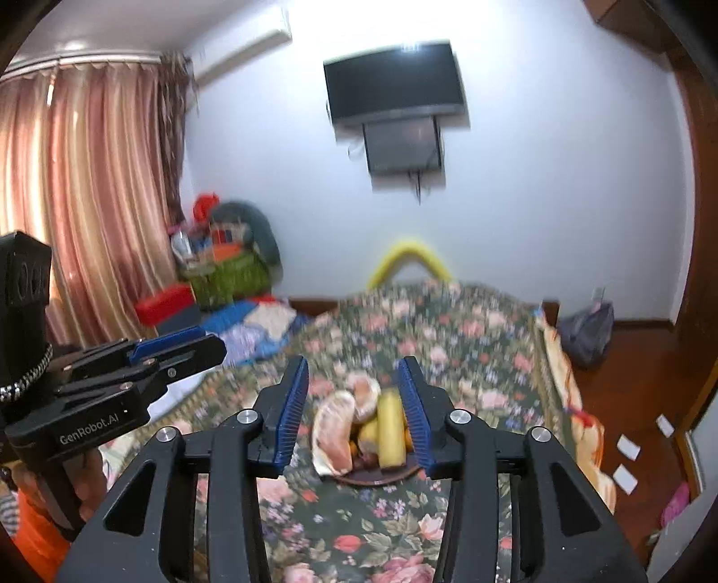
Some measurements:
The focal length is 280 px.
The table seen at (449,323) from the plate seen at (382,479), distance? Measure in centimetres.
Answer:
Around 44.1 cm.
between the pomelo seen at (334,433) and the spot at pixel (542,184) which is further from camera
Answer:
The spot at pixel (542,184).
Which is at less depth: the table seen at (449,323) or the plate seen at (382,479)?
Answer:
The plate.
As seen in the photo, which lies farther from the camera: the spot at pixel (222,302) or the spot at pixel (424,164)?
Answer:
The spot at pixel (222,302).
